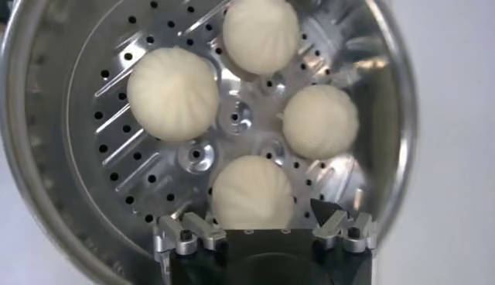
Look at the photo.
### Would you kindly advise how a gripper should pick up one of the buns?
Grip it gently, without squeezing.

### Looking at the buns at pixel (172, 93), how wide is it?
2.6in

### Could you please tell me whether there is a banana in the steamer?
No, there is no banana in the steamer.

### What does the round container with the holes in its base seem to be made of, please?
It seems to be made of shiny metal.

